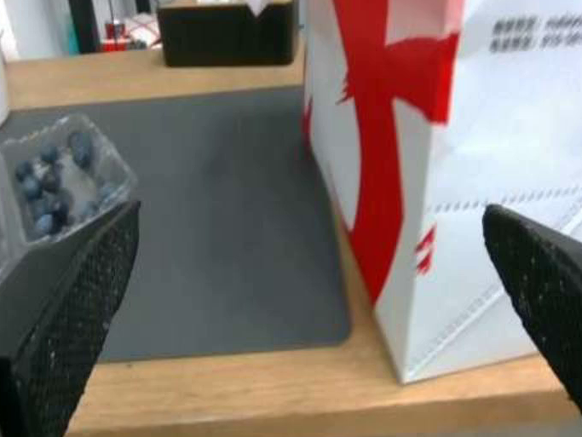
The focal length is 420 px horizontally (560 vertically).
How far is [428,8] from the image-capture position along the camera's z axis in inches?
6.35

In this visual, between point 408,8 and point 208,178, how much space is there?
29.7 centimetres

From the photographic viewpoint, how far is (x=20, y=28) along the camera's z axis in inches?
31.48

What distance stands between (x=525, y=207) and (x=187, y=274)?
9.40 inches

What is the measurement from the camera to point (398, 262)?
223mm

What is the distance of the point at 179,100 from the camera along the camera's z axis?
59.0cm

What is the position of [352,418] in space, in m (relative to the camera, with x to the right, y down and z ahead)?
(0.035, 0.087, 0.242)

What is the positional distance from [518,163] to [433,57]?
0.057m

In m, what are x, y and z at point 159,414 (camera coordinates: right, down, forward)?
(-0.078, 0.087, 0.243)

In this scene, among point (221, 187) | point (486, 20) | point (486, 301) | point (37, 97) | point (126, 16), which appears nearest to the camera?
point (486, 20)

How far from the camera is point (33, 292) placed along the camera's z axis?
80 millimetres

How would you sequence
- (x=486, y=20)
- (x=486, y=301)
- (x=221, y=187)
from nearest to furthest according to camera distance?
(x=486, y=20) < (x=486, y=301) < (x=221, y=187)

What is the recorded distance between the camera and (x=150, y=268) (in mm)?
338

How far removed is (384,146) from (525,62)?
0.072 metres

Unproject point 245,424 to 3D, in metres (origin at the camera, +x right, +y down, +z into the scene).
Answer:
(-0.026, 0.089, 0.240)

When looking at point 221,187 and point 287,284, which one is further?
point 221,187

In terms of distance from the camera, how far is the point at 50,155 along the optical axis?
0.455 meters

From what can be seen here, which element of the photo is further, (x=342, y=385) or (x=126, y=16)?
(x=126, y=16)

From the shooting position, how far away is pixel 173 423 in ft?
0.785

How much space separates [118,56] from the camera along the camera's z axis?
0.767m

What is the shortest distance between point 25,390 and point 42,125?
1.903ft

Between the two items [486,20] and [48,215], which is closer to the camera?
[486,20]

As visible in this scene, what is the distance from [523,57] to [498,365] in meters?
0.148
